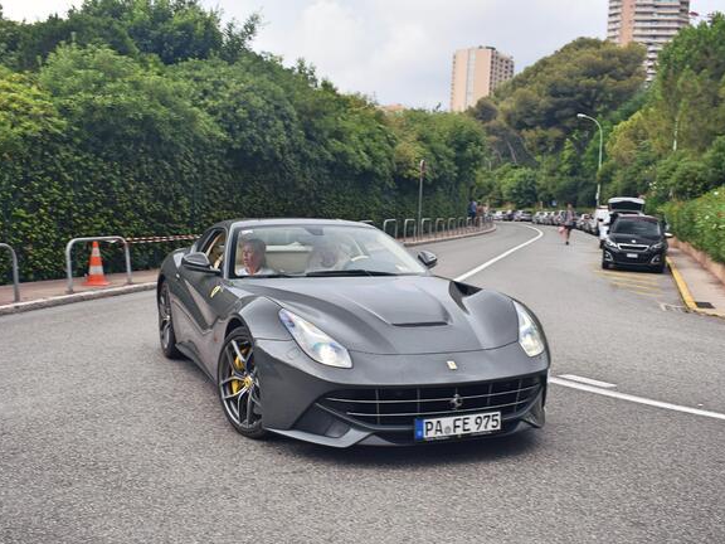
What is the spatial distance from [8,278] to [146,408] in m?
9.05

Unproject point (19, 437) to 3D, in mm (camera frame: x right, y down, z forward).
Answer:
(-2101, 1014, 4688)

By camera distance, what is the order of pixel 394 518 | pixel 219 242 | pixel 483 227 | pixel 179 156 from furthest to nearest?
pixel 483 227, pixel 179 156, pixel 219 242, pixel 394 518

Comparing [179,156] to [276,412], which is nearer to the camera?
[276,412]

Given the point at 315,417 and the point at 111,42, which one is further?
the point at 111,42

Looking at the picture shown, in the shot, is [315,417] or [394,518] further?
[315,417]

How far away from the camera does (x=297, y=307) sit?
15.4 ft

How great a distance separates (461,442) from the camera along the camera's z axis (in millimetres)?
4637

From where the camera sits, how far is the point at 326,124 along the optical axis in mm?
28422

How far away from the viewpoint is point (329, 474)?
13.5 feet

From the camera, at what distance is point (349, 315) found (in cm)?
458

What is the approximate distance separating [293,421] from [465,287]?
6.18 ft

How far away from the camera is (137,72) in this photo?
17.0m

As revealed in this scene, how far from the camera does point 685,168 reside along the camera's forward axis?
34.3 meters

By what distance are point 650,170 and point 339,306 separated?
185 ft

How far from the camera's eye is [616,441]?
15.9 feet

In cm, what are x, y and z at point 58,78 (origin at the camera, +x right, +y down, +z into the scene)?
(-625, -397, 1576)

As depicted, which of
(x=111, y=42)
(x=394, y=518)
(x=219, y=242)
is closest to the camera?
(x=394, y=518)

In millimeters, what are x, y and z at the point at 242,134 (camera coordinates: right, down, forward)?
(-3378, -3872, 21582)

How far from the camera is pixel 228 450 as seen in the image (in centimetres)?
448

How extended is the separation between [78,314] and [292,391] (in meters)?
7.08

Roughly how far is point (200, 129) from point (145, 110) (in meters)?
2.84

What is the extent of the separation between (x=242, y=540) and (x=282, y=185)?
2261 cm
